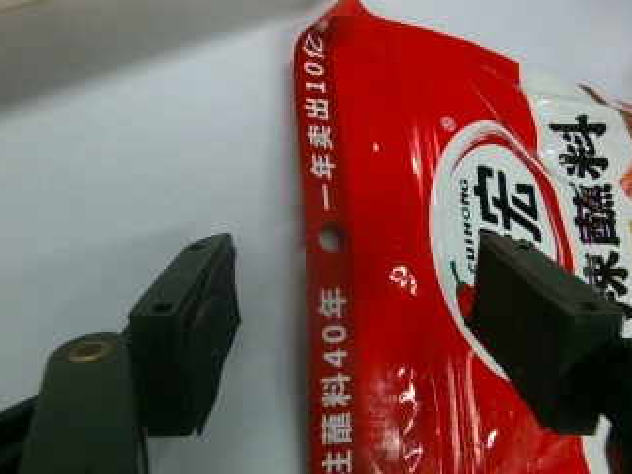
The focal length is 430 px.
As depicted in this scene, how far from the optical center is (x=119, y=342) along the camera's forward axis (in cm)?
6.4

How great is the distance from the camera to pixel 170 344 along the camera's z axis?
0.212 ft

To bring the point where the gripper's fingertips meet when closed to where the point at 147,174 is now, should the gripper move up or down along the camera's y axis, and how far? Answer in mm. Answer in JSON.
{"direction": "up", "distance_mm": 23}

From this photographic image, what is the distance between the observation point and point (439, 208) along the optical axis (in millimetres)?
138

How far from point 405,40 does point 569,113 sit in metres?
0.08

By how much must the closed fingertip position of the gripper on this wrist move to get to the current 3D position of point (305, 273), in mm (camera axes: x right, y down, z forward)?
(-12, 3, 7)

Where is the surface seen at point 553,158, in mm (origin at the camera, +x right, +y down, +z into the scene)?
(93, -30, 167)

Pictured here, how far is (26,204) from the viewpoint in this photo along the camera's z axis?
96 mm

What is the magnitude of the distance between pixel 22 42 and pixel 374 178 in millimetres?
97

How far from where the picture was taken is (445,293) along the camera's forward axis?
130 millimetres

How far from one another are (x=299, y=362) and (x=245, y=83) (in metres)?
0.08

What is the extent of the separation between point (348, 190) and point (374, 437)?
0.224 ft

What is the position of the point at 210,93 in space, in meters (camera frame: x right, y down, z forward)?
(-0.030, -0.040, 0.120)

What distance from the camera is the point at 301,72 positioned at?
13.3 cm

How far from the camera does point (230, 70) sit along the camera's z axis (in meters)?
0.12

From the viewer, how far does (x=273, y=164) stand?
0.12m

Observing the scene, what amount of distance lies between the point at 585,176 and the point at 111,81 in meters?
0.17

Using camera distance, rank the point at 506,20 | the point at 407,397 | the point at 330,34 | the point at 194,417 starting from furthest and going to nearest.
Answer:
the point at 506,20, the point at 330,34, the point at 407,397, the point at 194,417

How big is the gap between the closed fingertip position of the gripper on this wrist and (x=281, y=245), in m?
0.02

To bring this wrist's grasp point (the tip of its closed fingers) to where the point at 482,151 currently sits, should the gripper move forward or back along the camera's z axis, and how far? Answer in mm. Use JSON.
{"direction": "forward", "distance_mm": 38}

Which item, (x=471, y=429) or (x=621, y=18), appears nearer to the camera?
(x=471, y=429)

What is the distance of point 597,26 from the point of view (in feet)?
0.70

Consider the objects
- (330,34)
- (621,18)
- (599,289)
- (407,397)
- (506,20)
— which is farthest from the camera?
(621,18)

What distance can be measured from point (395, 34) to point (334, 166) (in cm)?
5.9

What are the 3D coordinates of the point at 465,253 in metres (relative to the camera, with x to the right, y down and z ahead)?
(0.048, 0.005, 0.138)

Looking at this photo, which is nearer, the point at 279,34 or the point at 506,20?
the point at 279,34
